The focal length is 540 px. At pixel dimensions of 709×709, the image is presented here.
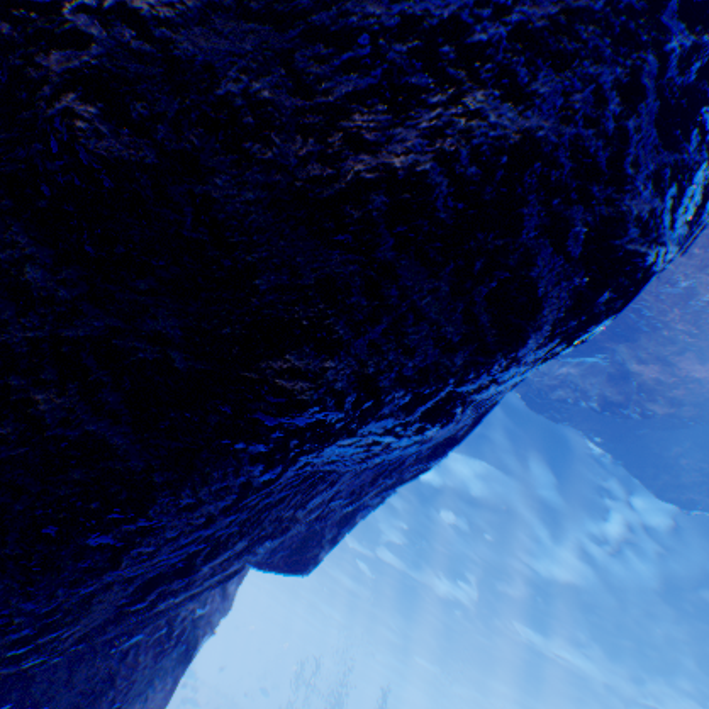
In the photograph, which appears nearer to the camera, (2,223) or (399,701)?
(2,223)

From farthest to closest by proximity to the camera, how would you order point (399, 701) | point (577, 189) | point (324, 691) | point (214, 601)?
point (399, 701)
point (324, 691)
point (214, 601)
point (577, 189)

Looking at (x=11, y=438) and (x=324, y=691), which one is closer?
(x=11, y=438)

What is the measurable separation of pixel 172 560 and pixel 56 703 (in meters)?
1.84

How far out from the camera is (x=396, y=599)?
32705mm

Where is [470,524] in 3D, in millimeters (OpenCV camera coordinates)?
(4079, 6131, 19980)

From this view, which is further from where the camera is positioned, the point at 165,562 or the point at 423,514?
the point at 423,514

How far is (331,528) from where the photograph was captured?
421 centimetres

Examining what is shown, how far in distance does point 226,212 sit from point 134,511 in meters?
0.99

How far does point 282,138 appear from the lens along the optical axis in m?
1.54

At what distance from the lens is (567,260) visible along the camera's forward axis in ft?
5.79

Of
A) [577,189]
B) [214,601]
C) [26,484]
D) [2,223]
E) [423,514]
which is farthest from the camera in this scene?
[423,514]

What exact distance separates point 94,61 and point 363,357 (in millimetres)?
1109

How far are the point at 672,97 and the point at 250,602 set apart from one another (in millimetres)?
78330

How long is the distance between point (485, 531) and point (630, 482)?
7112 mm

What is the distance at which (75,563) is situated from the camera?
1705 mm

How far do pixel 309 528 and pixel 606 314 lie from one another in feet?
9.25

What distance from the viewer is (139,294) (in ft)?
5.20

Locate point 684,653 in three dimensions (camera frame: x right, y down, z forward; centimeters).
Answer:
(1091, 1000, 1915)

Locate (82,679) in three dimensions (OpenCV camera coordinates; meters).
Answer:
(-1.57, 1.86, 3.02)

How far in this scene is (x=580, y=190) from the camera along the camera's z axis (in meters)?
1.70

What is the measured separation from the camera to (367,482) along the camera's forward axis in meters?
3.16

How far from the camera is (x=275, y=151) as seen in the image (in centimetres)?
153
